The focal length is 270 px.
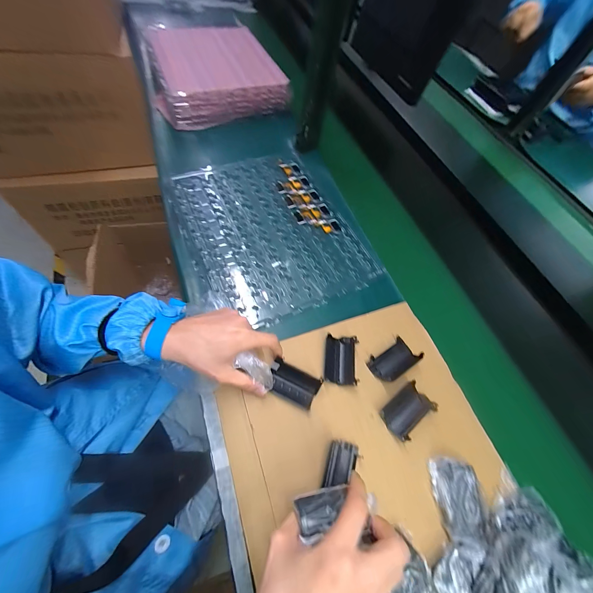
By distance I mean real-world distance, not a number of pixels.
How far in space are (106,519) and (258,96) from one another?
86.2 centimetres

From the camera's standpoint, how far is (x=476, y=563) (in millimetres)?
283

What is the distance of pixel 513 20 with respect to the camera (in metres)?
0.893

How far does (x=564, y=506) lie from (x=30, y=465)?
49.63 inches

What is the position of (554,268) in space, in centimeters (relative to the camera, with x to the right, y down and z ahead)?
(82.1, -8.8, 84.6)

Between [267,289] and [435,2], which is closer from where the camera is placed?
[267,289]

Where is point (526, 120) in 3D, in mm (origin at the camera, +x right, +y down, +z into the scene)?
(689, -529, 796)

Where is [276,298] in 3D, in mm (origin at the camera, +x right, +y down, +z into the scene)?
(-33, 3, 438)

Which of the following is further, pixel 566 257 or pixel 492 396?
pixel 492 396

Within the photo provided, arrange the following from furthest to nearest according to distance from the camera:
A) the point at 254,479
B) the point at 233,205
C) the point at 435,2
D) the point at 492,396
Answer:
the point at 492,396 → the point at 435,2 → the point at 233,205 → the point at 254,479

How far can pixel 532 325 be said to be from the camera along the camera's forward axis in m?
0.920

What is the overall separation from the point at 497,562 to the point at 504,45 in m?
1.551

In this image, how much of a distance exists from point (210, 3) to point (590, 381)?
6.253ft

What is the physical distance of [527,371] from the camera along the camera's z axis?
3.089 feet

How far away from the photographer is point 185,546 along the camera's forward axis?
1.292 feet

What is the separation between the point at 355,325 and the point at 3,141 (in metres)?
0.946

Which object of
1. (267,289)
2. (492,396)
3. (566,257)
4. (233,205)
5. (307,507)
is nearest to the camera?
(307,507)

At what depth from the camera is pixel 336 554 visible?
8.04 inches

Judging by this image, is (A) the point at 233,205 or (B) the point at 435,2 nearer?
(A) the point at 233,205

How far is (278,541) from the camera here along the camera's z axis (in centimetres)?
23.2

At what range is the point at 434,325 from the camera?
1076 millimetres

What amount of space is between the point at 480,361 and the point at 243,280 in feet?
3.374

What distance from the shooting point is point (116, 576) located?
323 mm
